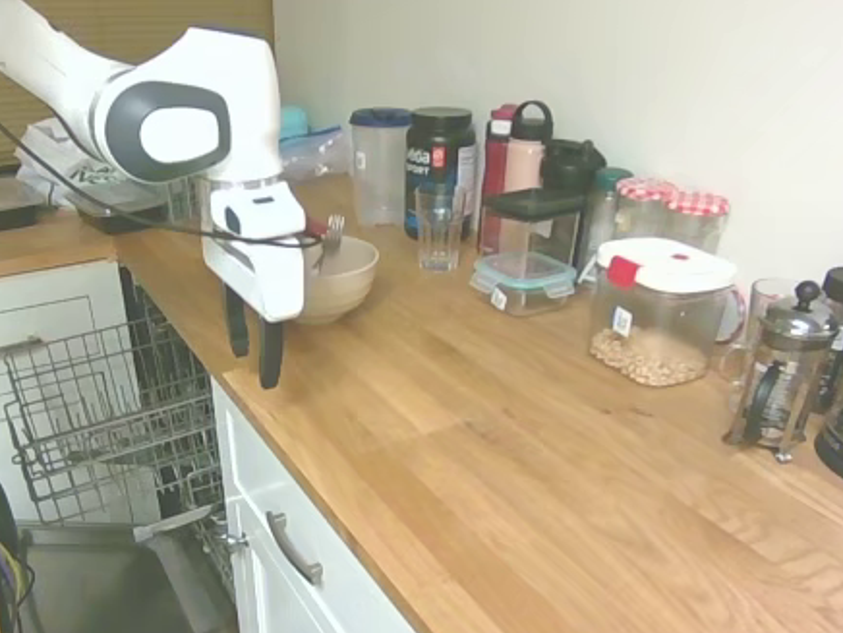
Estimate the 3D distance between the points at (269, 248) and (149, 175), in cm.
12.3
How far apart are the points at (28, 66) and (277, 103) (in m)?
0.223
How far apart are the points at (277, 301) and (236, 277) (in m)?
0.088
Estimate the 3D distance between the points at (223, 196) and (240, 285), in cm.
9.9
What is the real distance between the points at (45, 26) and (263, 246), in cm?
27.2
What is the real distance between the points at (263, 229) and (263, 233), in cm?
0.4
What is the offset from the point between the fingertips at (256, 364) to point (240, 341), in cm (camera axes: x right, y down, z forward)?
-2.1, -2.8, 2.4
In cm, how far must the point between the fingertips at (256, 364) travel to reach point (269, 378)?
4.8
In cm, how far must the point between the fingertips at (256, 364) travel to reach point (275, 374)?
4.9
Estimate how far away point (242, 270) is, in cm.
76.1
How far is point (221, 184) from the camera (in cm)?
71.6
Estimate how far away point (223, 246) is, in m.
0.802
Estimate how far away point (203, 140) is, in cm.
66.0
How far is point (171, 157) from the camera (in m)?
0.651
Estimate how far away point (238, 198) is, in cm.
71.4
